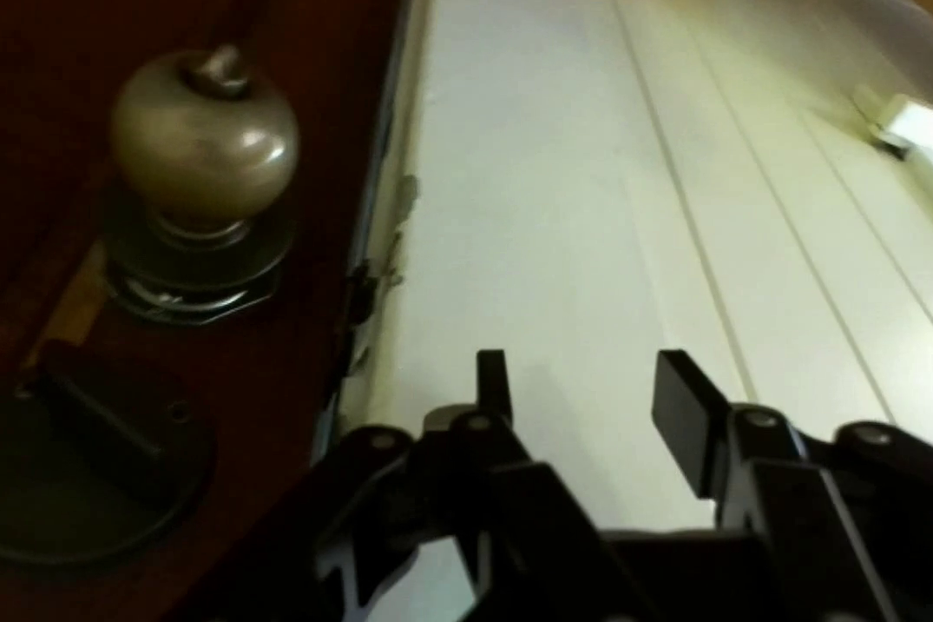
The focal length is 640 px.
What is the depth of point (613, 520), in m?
0.185
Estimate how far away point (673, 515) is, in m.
0.195
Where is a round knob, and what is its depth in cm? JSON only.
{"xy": [205, 134], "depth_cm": 18.5}
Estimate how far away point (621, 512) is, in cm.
18.8
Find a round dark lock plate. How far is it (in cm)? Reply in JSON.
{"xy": [77, 459], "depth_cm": 17.3}
